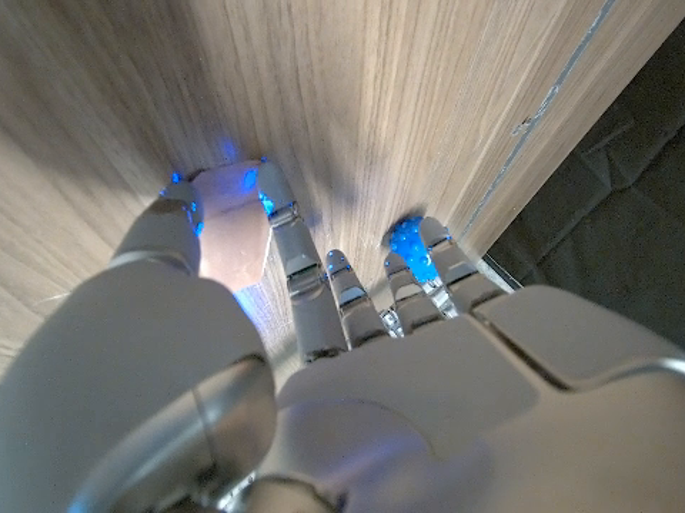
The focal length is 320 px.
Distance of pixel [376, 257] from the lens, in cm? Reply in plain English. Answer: I'd say 35.7cm.
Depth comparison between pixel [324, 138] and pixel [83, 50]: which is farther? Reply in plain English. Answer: I think pixel [324, 138].
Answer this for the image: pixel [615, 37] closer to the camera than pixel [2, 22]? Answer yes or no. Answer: no
